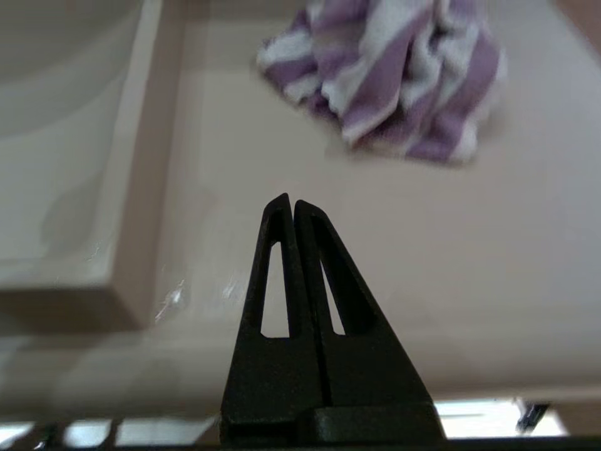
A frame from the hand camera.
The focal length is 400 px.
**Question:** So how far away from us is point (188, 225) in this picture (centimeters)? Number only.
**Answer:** 25.9

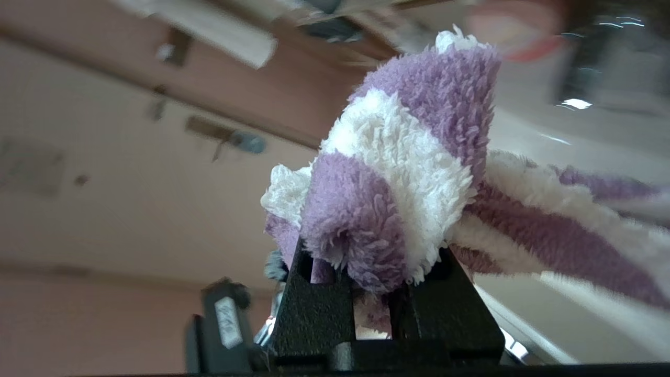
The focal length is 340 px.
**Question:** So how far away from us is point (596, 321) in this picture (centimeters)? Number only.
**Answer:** 47.4

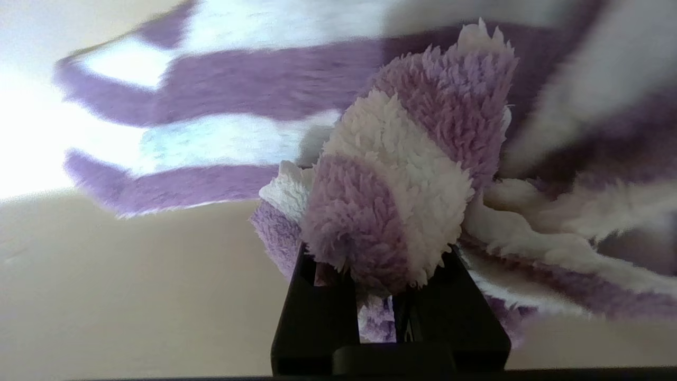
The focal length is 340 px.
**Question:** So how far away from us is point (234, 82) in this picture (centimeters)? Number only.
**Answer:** 14.5

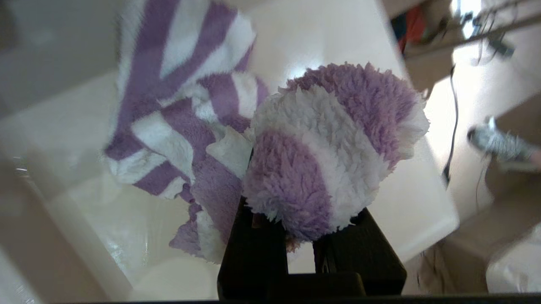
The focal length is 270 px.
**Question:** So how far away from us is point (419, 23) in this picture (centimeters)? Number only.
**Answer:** 110.9

